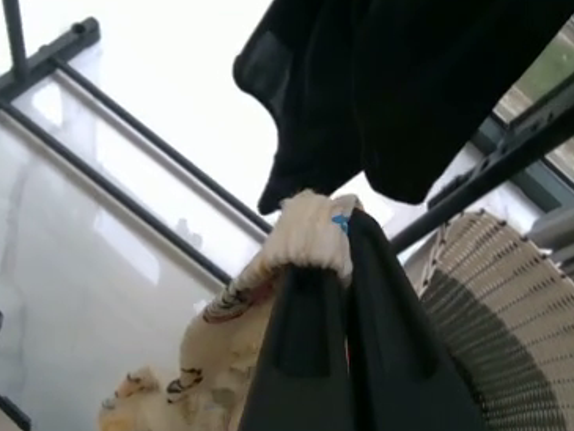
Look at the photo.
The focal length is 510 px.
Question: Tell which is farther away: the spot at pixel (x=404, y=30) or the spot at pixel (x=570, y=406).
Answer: The spot at pixel (x=570, y=406).

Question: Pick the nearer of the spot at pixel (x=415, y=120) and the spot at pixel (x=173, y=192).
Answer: The spot at pixel (x=415, y=120).

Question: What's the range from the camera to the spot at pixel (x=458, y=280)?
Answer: Around 89.3 centimetres.

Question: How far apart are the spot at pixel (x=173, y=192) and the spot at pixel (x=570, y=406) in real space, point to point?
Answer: Around 81.3 centimetres.

